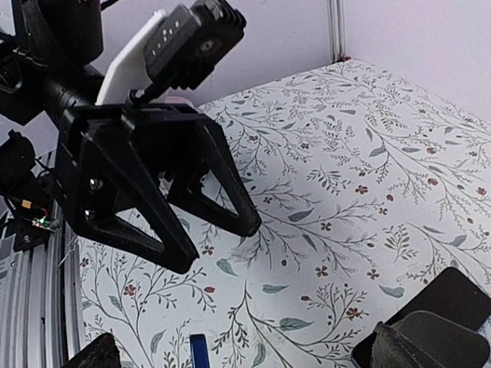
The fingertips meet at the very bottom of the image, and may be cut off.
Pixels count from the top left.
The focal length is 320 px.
Counting only the direction the gripper points, the phone near column 451, row 297 is ahead of the jaw tips by 117 mm.
Measured against the claw, the phone near column 451, row 297 lies right.
